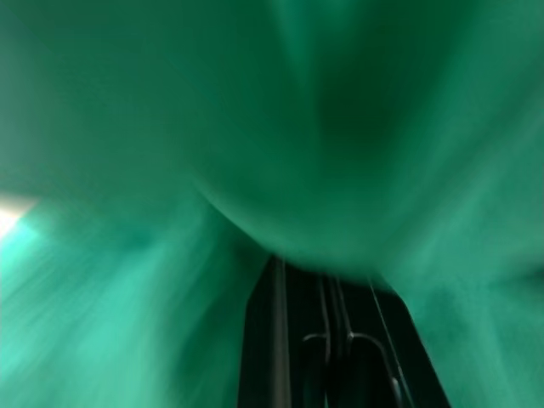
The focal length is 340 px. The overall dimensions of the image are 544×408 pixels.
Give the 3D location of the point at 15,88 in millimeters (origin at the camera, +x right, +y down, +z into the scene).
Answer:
(-66, -30, 85)

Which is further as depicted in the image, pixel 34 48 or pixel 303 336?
pixel 34 48

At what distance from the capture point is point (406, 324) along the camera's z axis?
6.2 cm

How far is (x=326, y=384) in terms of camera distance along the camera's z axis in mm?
62

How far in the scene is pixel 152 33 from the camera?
0.08 metres

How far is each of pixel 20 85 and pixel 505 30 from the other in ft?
0.39

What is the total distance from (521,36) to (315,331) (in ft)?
0.26

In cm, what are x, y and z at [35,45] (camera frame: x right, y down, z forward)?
(-5.8, -3.9, 8.1)

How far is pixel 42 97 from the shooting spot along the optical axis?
9.0 cm

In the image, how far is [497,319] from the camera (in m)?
0.08

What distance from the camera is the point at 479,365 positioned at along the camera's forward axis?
0.08 metres

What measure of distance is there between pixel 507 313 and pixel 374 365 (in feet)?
0.16

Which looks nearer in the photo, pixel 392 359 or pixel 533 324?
pixel 392 359

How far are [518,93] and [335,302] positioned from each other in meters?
0.07

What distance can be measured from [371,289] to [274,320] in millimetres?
22

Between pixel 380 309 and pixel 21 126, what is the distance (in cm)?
10.7

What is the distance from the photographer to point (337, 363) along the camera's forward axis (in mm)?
60

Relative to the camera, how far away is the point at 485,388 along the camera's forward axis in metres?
0.08

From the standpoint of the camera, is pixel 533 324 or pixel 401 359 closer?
pixel 401 359

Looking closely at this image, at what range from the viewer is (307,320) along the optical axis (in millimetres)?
59

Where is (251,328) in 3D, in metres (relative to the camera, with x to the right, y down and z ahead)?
(-0.004, 0.023, 0.061)
